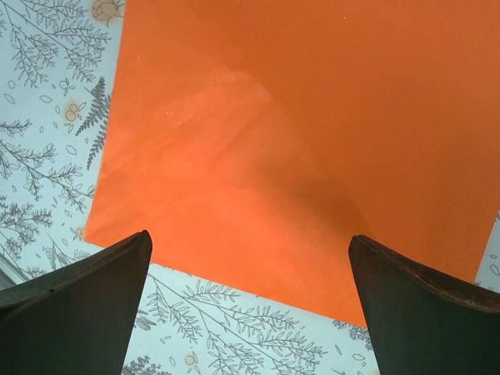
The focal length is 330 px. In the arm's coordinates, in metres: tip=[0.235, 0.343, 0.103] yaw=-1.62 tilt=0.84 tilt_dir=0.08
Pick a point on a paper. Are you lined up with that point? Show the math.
Paper: at (317, 124)
Going straight down, the gripper lands at: (268, 220)
Gap right in the image ≈ 0.035 m
Gap up in the image ≈ 0.068 m
Image right, in the arm's axes = (cos(yaw), sin(yaw)) = (cos(-1.62), sin(-1.62)) = (-0.049, -0.999)
Image up, in the arm's axes = (-sin(yaw), cos(yaw)) = (0.999, -0.049)
Move = gap right × image right + gap up × image up = 0.035 × (-0.049, -0.999) + 0.068 × (0.999, -0.049) = (0.066, -0.038) m
Goal = tip + move = (0.235, 0.343) + (0.066, -0.038) = (0.301, 0.305) m
Distance to move = √(0.066² + (-0.038)²) = 0.076 m
Lined up (within 0.02 m)? 0.076 ≥ 0.02, so no
